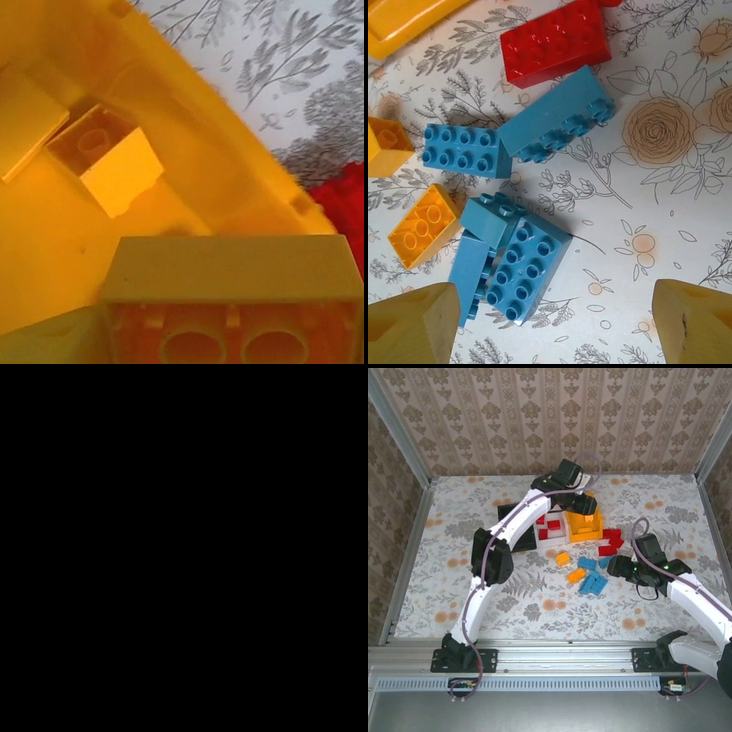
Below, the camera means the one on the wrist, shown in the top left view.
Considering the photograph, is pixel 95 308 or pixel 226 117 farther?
pixel 226 117

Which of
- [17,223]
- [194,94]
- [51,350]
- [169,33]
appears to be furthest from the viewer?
[169,33]

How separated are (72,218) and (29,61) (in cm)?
7.1

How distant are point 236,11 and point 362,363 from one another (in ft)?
0.66

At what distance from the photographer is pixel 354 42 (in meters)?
0.26

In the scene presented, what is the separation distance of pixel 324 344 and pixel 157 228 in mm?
136

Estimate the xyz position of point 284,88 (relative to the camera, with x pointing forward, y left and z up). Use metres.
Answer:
(0.245, -0.055, 0.051)

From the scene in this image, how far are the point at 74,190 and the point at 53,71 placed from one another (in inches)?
2.14

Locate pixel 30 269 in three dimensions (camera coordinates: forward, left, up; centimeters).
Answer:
(20.3, 6.3, -3.6)

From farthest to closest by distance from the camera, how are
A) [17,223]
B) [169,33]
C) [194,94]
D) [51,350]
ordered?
1. [169,33]
2. [17,223]
3. [194,94]
4. [51,350]

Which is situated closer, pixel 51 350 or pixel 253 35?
pixel 51 350

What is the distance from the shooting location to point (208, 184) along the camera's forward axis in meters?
0.19

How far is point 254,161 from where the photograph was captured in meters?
0.15

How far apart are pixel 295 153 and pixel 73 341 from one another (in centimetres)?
18.7

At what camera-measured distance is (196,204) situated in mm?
213

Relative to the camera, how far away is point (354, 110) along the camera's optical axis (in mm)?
254

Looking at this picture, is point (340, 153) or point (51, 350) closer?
point (51, 350)

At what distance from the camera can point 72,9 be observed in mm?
157

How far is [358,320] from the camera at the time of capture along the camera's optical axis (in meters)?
0.08

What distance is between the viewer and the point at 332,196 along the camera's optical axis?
0.22 m

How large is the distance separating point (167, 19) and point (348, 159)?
123 millimetres

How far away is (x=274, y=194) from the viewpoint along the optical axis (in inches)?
6.10

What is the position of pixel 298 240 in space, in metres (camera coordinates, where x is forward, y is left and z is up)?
(0.098, -0.025, -0.012)
